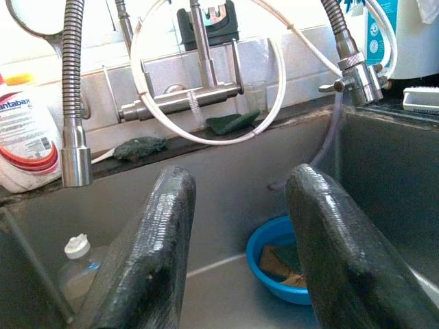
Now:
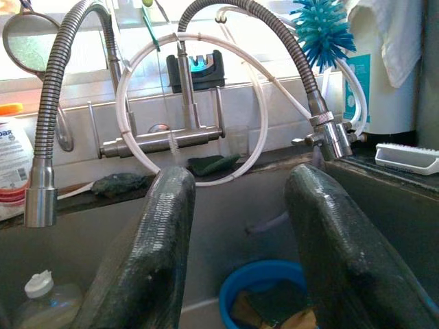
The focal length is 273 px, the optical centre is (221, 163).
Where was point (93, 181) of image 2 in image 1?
[115, 146]
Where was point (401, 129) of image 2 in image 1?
[430, 72]
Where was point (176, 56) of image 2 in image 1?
[188, 9]
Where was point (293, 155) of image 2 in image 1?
[313, 109]
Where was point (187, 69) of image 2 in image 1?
[201, 22]
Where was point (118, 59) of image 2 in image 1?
[128, 15]
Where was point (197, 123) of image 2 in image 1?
[215, 80]
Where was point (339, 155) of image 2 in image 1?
[370, 99]
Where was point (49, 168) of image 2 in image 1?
[79, 127]
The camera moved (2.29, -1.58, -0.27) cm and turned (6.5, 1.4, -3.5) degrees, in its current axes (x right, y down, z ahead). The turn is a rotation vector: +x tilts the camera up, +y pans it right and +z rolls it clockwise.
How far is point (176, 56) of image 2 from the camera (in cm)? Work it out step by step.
In image 1: (188, 9)
Lens distortion: small
With the camera's turn undone = (188, 9) rotated by (-6.5, -1.4, 3.5) degrees = (191, 45)
Shift in x = 191 - 176 = 15 px
Pixels from centre = 191 - 221 = -30 px
Depth = (focal length * move right - pixels from centre * move ahead) / shift = (273 * 2.29 - (-30) * (-0.27)) / 15 = (625.17 - 8.1) / 15 = 617.07 / 15 = 41.1 cm
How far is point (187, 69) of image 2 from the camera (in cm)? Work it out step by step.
In image 1: (201, 22)
Lens distortion: small
With the camera's turn undone = (201, 22) rotated by (-6.5, -1.4, 3.5) degrees = (203, 58)
Shift in x = 203 - 187 = 16 px
Pixels from centre = 203 - 221 = -18 px
Depth = (focal length * move right - pixels from centre * move ahead) / shift = (273 * 2.29 - (-18) * (-0.27)) / 16 = (625.17 - 4.86) / 16 = 620.31 / 16 = 38.8 cm
